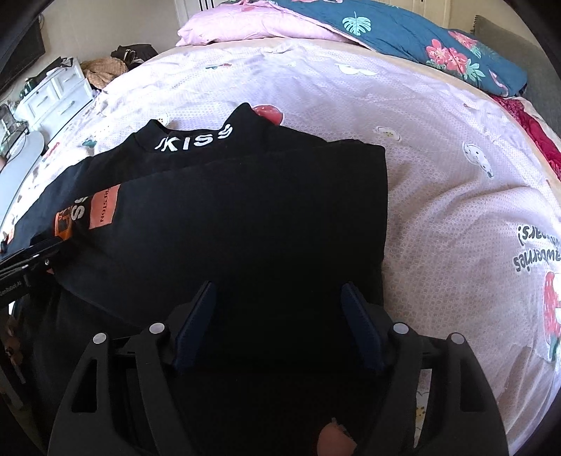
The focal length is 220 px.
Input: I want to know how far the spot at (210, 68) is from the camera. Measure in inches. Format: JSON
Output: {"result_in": 13.1}
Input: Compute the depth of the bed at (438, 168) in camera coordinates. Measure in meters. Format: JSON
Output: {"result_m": 0.169}
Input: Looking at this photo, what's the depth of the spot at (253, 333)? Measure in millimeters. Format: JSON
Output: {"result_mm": 107}
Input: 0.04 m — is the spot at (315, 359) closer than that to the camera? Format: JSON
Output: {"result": false}
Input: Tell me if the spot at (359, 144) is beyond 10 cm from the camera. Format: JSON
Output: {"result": true}
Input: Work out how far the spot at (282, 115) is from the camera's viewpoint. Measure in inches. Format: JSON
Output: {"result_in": 8.7}
